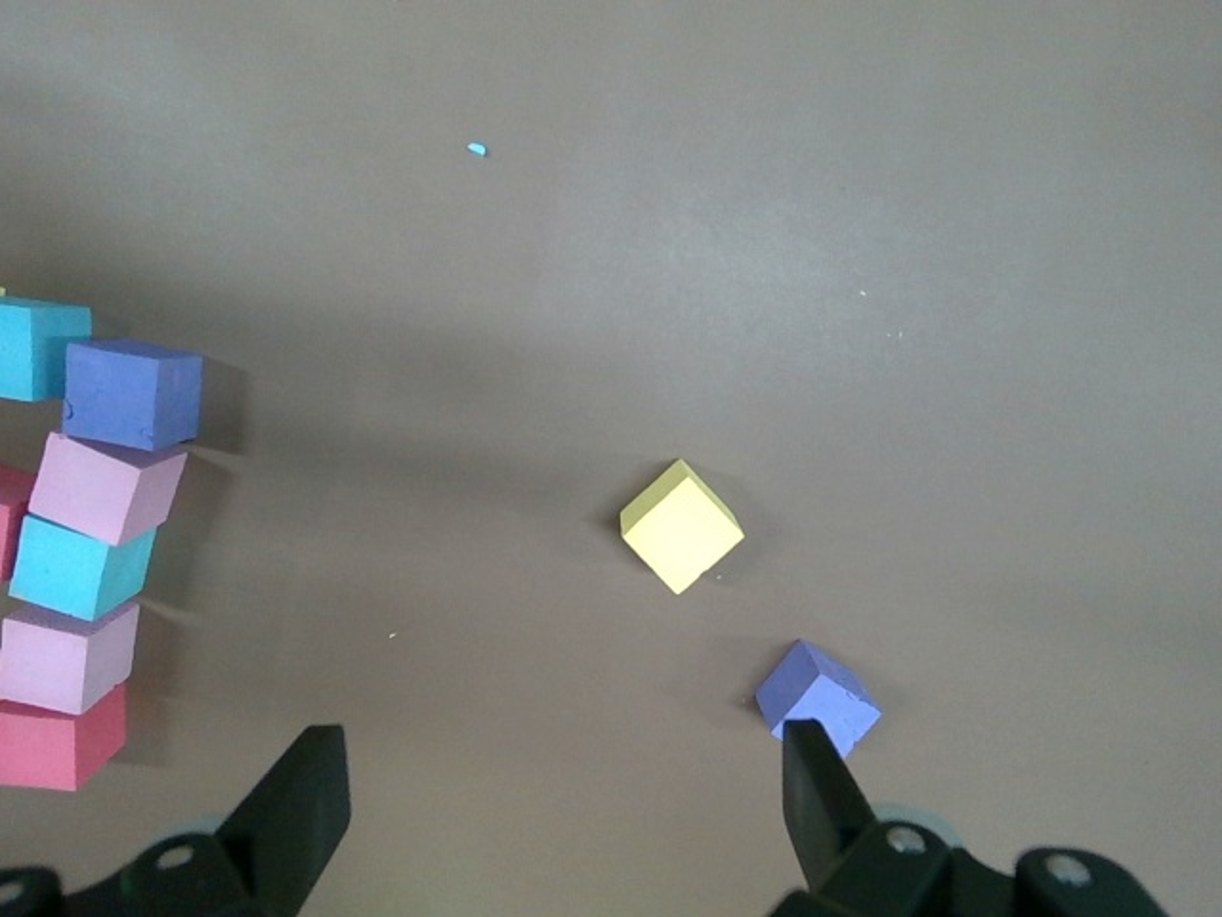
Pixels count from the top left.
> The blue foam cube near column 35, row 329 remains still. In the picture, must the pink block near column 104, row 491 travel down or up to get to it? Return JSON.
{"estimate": "up"}
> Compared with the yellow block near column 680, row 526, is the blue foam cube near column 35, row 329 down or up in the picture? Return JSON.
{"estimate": "up"}
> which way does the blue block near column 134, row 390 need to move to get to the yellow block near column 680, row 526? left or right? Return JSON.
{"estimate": "right"}
